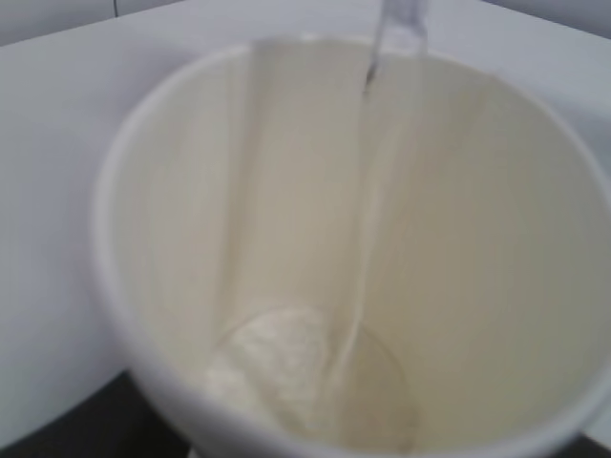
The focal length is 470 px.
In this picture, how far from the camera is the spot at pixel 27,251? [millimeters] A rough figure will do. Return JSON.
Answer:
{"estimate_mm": 193}
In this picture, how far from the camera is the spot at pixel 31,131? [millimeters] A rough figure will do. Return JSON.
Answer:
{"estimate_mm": 259}
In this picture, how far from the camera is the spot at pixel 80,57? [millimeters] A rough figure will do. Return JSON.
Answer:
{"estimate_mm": 336}
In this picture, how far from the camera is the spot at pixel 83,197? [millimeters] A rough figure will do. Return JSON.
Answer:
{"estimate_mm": 223}
